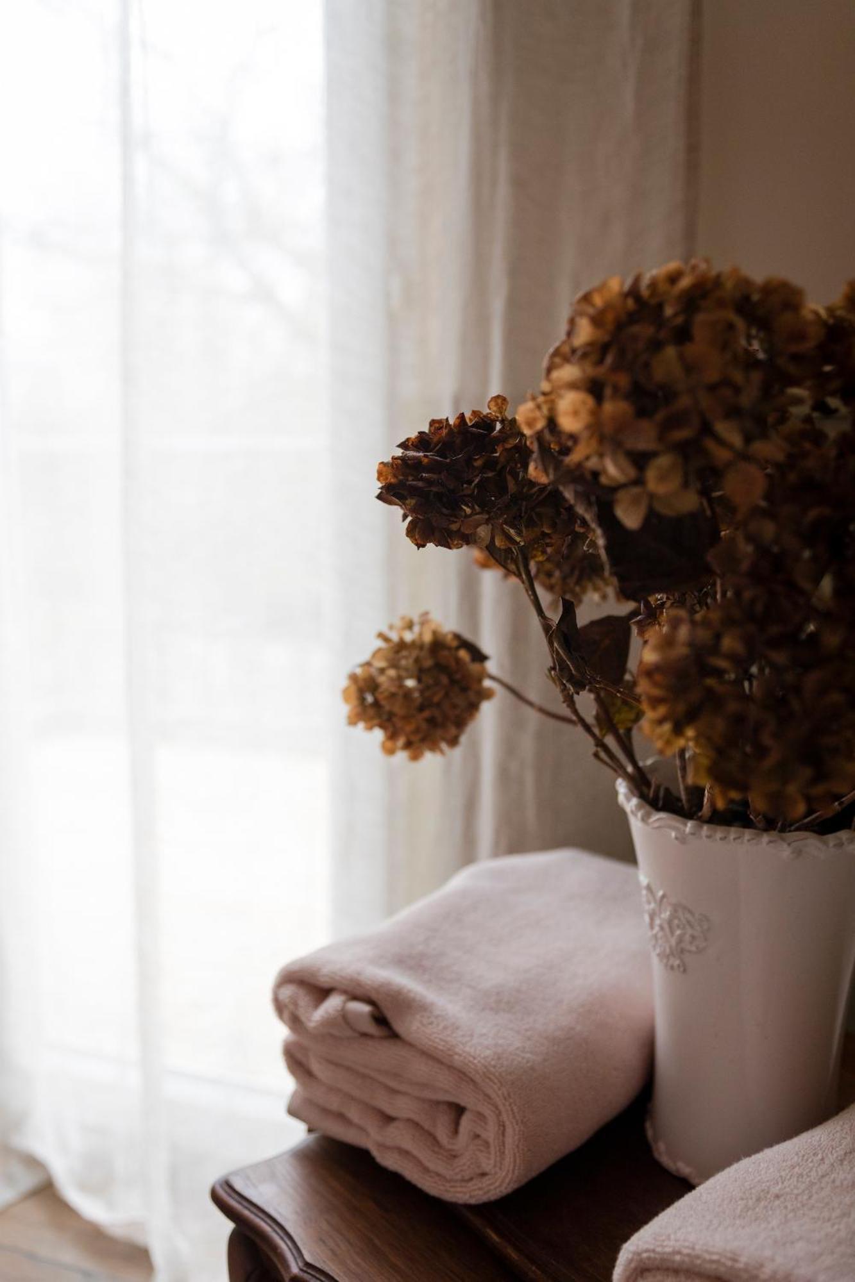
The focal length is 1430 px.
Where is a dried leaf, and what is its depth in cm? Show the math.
Location: (655, 550)
Edge pixels: (600, 542), (705, 556)
Apparent size = √((705 - 600)² + (556 - 542)²) = 106 px
True size ≈ 5.3 cm
Distance = focal length · true size / apparent size = 1430 · 5.3 / 106 = 71.5 cm
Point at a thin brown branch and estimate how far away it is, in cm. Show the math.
Location: (621, 741)
Edge pixels: (593, 691), (648, 790)
Apparent size = √((648 - 593)² + (790 - 691)²) = 113 px
True size ≈ 7.0 cm
Distance = focal length · true size / apparent size = 1430 · 7.0 / 113 = 88.6 cm
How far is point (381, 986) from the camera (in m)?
0.935
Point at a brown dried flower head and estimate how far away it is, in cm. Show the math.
Location: (677, 390)
Edge pixels: (535, 459), (841, 320)
Apparent size = √((841 - 535)² + (459 - 320)²) = 336 px
True size ≈ 15.6 cm
Distance = focal length · true size / apparent size = 1430 · 15.6 / 336 = 66.4 cm
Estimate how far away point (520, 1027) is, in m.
0.919
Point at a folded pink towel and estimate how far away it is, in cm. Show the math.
Location: (479, 1022)
Edge pixels: (302, 1119), (643, 932)
Apparent size = √((643 - 302)² + (1119 - 932)²) = 389 px
True size ≈ 25.8 cm
Distance = focal length · true size / apparent size = 1430 · 25.8 / 389 = 94.8 cm
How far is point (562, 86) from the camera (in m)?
1.181
